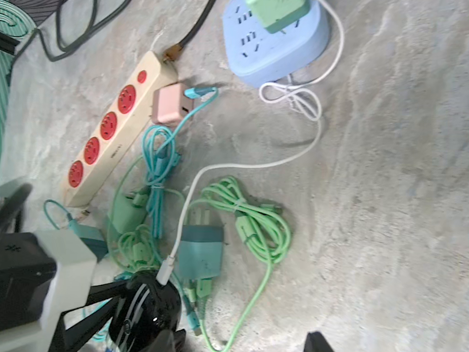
- the blue socket block near (x=264, y=55) in-plane fingertip correction: 3 cm right, 5 cm up
- the blue socket block near (x=264, y=55) along-axis offset from fingertips: 25 cm
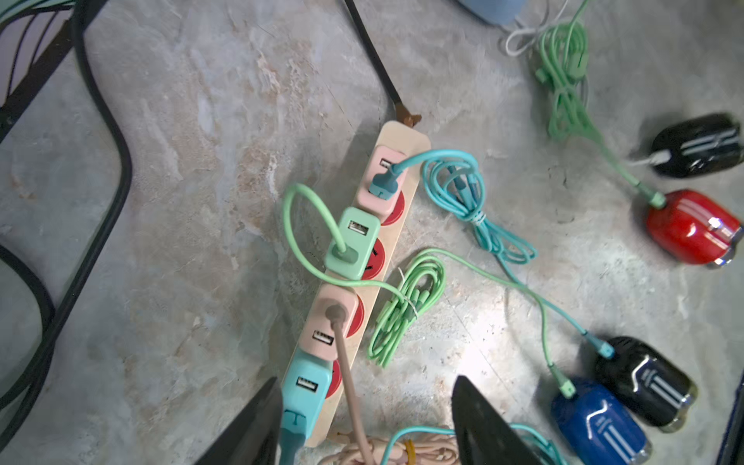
- the beige power strip near (x=399, y=138) in-plane fingertip correction: 3 cm right, 6 cm up
- the teal USB plug near (x=357, y=225) along-axis offset from fingertips: 9 cm
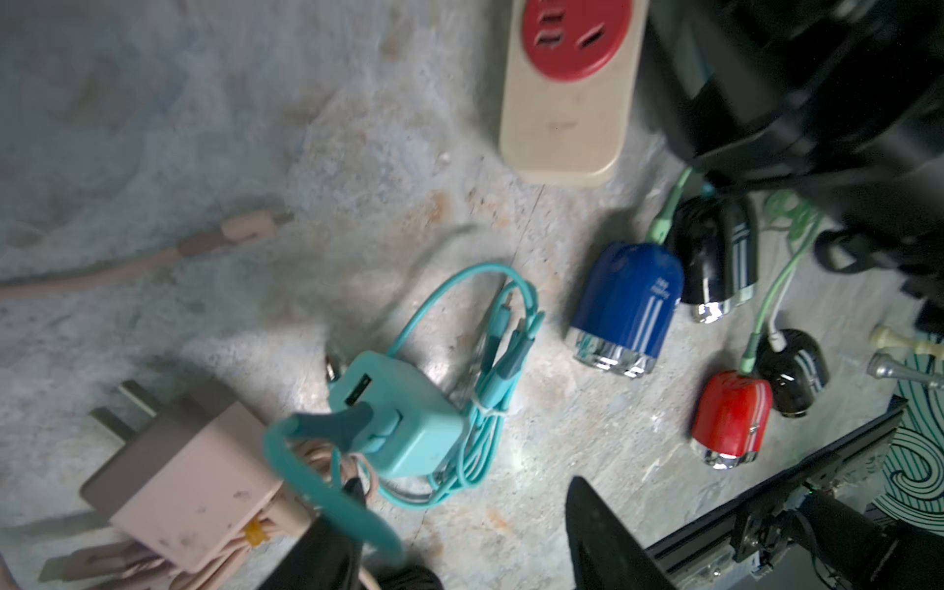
- the beige power strip near (x=565, y=121) in-plane fingertip correction: 4 cm right, 9 cm up
- the beige power strip near (x=565, y=121) along-axis offset from fingertips: 7 cm
